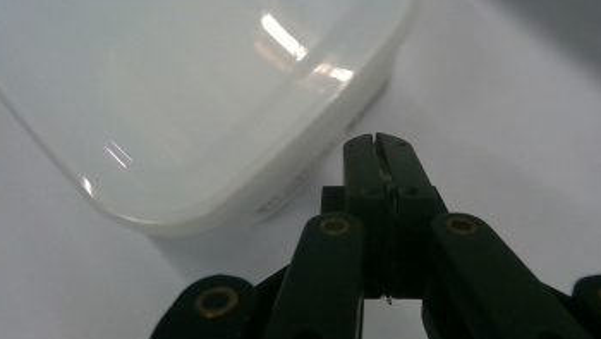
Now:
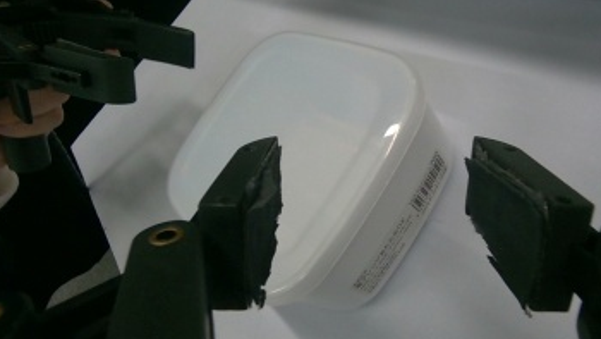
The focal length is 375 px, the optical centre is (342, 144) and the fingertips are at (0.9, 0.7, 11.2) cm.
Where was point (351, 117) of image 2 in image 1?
[297, 9]
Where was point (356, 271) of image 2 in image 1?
[264, 198]
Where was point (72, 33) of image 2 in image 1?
out of view
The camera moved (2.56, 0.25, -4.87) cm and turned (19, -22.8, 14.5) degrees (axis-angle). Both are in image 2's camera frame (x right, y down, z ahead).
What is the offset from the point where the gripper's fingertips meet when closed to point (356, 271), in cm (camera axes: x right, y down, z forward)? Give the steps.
Match in image 1: (264, 198)
Lens distortion: small
Without the rotation = (264, 198) rotated by (-19, 22.8, -14.5) degrees = (451, 338)
Disparity in x = 451 - 356 = 95 px
Pixels from centre = 451 - 342 = 109 px
Depth = (focal length × move right - pixels from centre × move ahead) / disparity = (375 × 2.56 - 109 × (-4.87)) / 95 = (960 - (-530.83)) / 95 = 1490.83 / 95 = 15.7 cm
Right of the camera = (x - centre x) × depth / focal length = (356 - 342) × 15.7 / 375 = 0.6 cm
Down from the camera = (y - centre y) × depth / focal length = (271 - 144) × 15.7 / 375 = 5.3 cm
Offset = (right, down, depth) - fingertips = (0.6, 5.3, 15.7) - (0.9, 0.7, 11.2) = (-0.3, 4.6, 4.5) cm
Would the fingertips close on that exact spot? no
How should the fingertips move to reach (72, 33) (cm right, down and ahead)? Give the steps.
Match in image 1: out of view, so can't triangulate
Depth by eye ≈ 23.3 cm
Right of the camera ≈ -17.0 cm
Down from the camera ≈ -6.9 cm
Offset = (right, down, depth) - fingertips = (-17.0, -6.9, 23.3) - (0.9, 0.7, 11.2) = (-17.9, -7.6, 12.1) cm
Would the fingertips close on that exact spot? no
